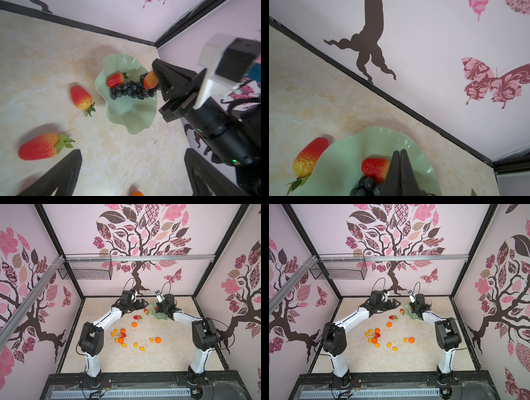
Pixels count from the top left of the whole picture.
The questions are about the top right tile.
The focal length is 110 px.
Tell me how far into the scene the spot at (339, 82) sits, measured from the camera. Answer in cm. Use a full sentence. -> The distance between the lens and the spot at (339, 82) is 31 centimeters.
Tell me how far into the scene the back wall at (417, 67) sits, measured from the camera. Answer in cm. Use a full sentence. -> The distance between the lens and the back wall at (417, 67) is 32 centimeters.
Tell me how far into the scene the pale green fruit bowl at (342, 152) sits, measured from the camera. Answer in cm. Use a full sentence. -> The distance between the lens and the pale green fruit bowl at (342, 152) is 19 centimeters.
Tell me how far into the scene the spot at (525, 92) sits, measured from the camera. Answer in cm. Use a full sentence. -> The distance between the lens and the spot at (525, 92) is 27 centimeters.
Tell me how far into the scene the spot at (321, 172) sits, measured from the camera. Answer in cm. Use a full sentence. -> The distance between the lens and the spot at (321, 172) is 16 centimeters.
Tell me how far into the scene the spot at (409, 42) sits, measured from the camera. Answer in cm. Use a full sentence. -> The distance between the lens and the spot at (409, 42) is 28 centimeters.
